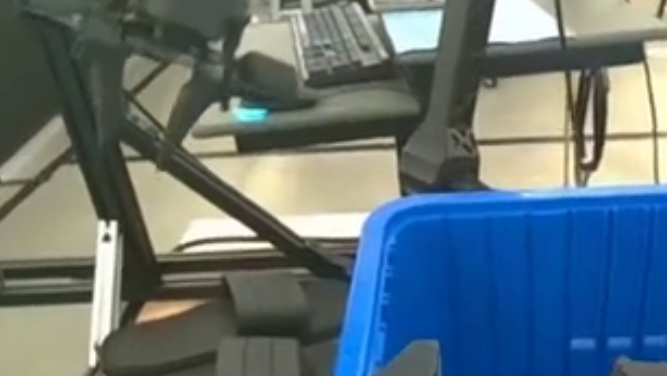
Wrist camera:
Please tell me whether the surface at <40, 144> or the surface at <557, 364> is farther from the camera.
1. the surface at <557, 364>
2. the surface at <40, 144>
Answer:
2.
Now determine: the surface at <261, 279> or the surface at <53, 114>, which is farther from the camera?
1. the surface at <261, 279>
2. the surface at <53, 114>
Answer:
2.
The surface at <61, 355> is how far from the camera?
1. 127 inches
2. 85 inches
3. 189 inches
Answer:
2.
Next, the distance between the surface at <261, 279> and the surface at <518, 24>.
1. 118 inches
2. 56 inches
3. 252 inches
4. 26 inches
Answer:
4.
